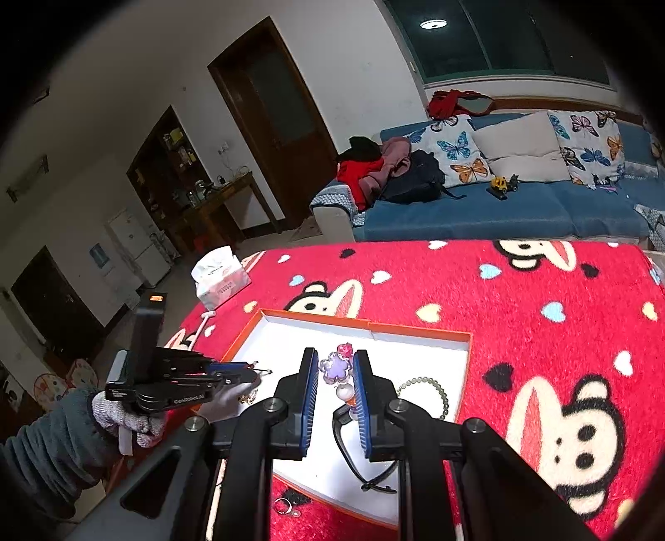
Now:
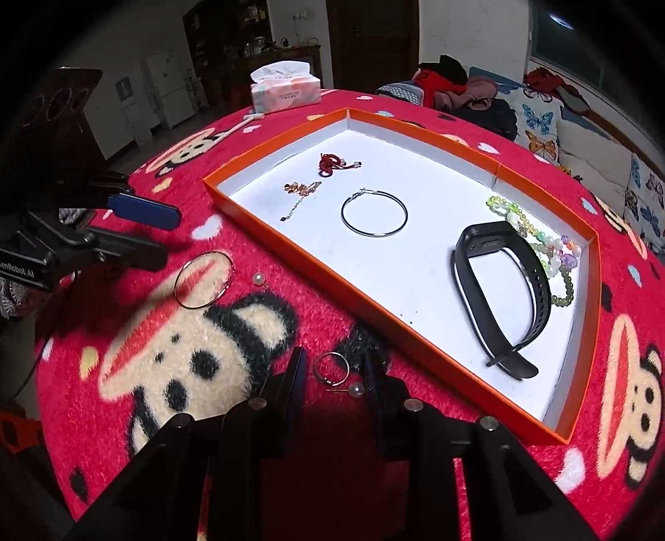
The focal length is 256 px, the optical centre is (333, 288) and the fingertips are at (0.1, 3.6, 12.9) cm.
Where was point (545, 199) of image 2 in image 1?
[417, 332]
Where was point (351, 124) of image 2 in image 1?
[268, 319]
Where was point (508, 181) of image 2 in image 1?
[381, 331]
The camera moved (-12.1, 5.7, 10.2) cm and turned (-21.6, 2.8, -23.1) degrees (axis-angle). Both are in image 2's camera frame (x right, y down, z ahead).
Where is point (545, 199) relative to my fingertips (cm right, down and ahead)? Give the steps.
In image 1: (417, 332)
Lens distortion: too large to triangulate
Depth: about 16.0 cm
Right of the camera: about 18.9 cm
Down from the camera: about -7.9 cm
Offset = (right, down, depth) - fingertips = (18.9, -7.9, 16.0) - (0.1, 3.6, 12.9) = (18.8, -11.5, 3.1) cm
Between the fingers? no
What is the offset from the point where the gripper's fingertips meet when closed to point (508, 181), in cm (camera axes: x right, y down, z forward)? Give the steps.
In image 1: (381, 331)
Lens distortion: too large to triangulate
Depth: about 17.8 cm
Right of the camera: about 16.0 cm
Down from the camera: about -9.7 cm
Offset = (right, down, depth) - fingertips = (16.0, -9.7, 17.8) - (0.1, 3.6, 12.9) = (15.9, -13.3, 4.9) cm
Between the fingers? no
